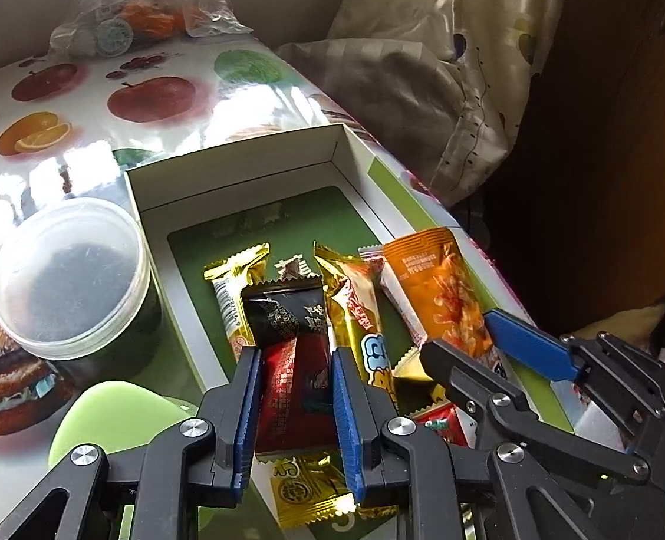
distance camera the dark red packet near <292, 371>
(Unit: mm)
108 mm
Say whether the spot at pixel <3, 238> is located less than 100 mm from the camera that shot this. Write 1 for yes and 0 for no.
0
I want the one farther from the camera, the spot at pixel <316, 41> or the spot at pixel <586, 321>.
The spot at pixel <586, 321>
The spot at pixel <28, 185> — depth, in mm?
186 mm
